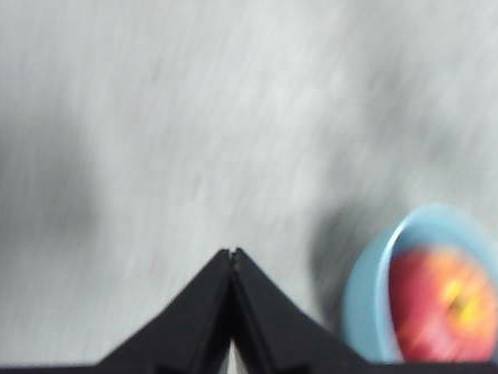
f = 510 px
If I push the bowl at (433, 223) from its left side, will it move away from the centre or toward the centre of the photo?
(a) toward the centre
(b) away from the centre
(b)
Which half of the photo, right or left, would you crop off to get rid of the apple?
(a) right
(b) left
(a)
